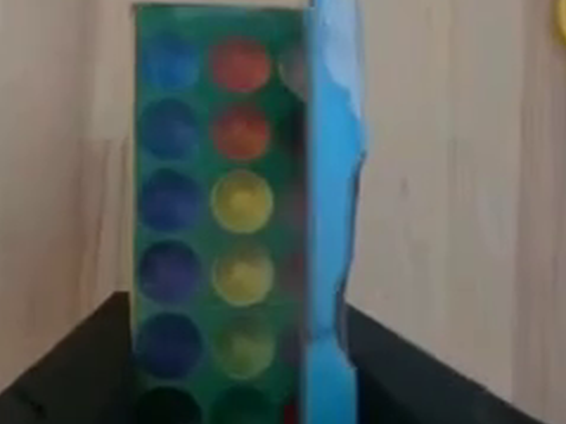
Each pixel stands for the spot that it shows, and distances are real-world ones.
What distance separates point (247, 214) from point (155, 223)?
1.1cm

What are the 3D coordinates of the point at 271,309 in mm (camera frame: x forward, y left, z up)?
(89, 2, -11)

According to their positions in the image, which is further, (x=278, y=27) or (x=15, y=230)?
(x=15, y=230)

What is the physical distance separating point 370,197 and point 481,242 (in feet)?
0.105

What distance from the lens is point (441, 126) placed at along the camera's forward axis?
0.676ft

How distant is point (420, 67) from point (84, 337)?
0.469ft

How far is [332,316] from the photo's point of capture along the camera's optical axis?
0.083 meters

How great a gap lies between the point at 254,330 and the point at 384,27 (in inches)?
5.29

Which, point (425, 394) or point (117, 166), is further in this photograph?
point (117, 166)

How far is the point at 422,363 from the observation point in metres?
0.086

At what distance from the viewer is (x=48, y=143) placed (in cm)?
17.6

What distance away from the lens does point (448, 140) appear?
0.206 metres

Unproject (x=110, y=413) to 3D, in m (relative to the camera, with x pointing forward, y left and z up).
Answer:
(0.070, 0.016, -0.019)

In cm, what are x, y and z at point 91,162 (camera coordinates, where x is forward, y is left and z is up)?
(17.9, 4.6, 1.2)

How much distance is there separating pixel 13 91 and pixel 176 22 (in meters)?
0.099

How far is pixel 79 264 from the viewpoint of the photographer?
6.94 inches

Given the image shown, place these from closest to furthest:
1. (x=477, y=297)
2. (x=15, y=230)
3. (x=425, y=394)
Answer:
1. (x=425, y=394)
2. (x=15, y=230)
3. (x=477, y=297)

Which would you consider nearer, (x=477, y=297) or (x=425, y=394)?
(x=425, y=394)

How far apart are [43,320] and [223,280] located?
0.326ft

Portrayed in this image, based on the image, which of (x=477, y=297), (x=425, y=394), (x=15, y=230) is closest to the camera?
(x=425, y=394)

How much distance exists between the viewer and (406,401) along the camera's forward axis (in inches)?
3.00

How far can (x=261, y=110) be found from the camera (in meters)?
0.091

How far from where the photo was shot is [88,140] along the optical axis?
17.9 centimetres
